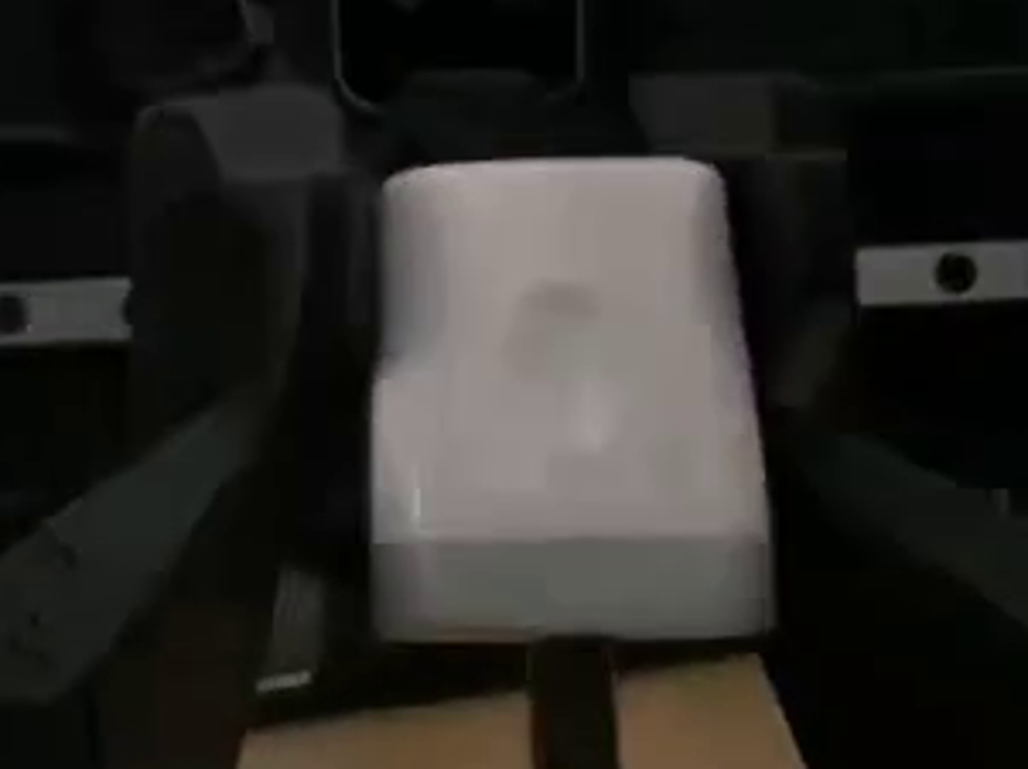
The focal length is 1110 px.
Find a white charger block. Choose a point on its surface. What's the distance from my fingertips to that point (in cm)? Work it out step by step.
Where the fingertips would meet: pixel (494, 432), depth ≈ 11.0 cm
White charger block: pixel (568, 500), depth ≈ 9.0 cm
Forward = object depth − fingertip depth = 9.0 − 11.0 = -2.0 cm
Right of the fingertips ≈ 0.4 cm
Down from the fingertips ≈ 0.2 cm
Distance = √(forward² + right² + down²) = √((-2.0)² + 0.4² + 0.2²) = 2.0 cm
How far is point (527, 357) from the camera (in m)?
0.097
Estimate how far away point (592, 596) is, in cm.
8.8
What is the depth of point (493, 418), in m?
0.095
